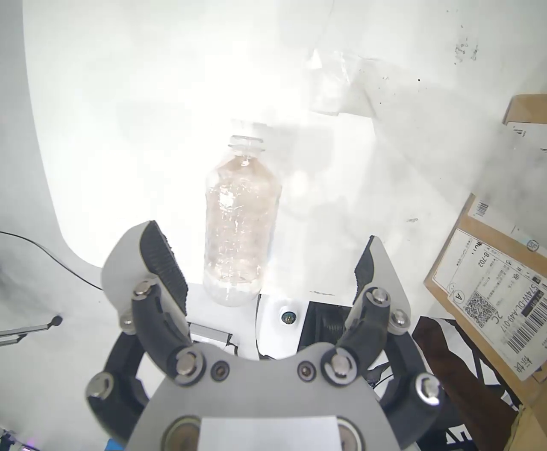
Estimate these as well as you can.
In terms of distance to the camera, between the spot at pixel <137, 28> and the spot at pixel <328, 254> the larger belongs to the spot at pixel <328, 254>.
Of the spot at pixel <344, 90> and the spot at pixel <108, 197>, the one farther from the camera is the spot at pixel <108, 197>.
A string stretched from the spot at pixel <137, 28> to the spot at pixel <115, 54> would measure 3.0 cm.
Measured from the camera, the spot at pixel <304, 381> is 5.5 cm away.
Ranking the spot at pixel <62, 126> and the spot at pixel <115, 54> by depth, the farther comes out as the spot at pixel <62, 126>.
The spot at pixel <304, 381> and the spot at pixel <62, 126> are 29.9 cm apart.
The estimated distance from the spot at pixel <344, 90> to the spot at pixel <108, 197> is 27.3 cm.
